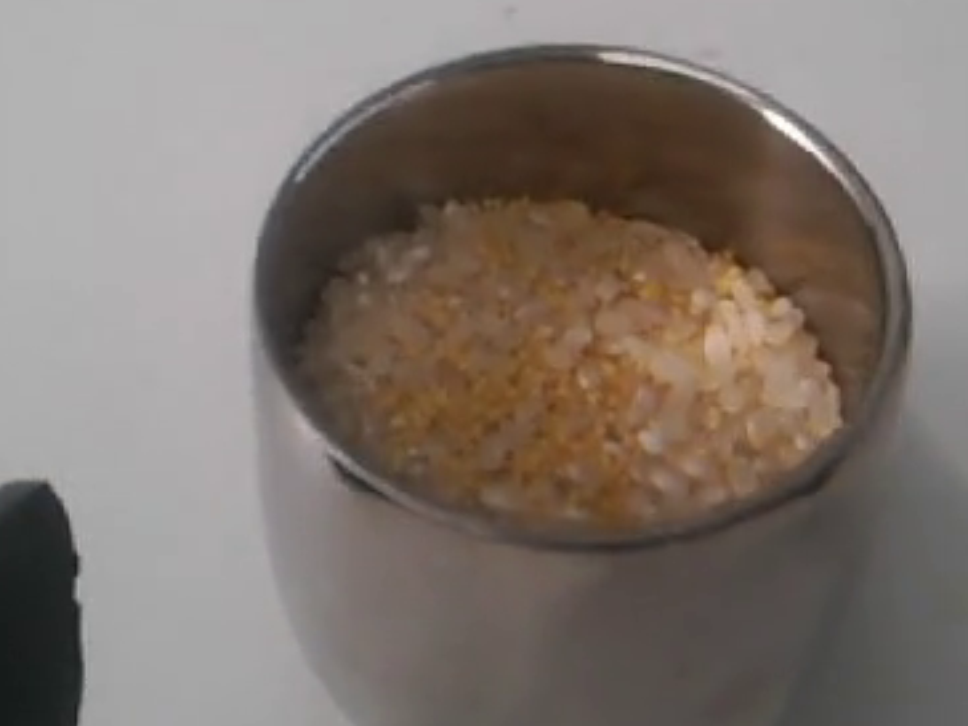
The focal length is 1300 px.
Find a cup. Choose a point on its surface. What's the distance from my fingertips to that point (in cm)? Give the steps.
Where the fingertips would meet: pixel (575, 569), depth: about 12.0 cm
Cup: pixel (557, 671), depth: about 12.3 cm
Forward = object depth - fingertip depth = 12.3 - 12.0 = 0.3 cm
Right of the fingertips: about -0.2 cm
Down from the fingertips: about 1.0 cm
Distance = sqrt(forward^2 + right^2 + down^2) = sqrt(0.3^2 + (-0.2)^2 + 1.0^2) = 1.1 cm
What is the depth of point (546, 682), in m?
0.12
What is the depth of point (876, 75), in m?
0.27
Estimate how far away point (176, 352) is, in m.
0.21
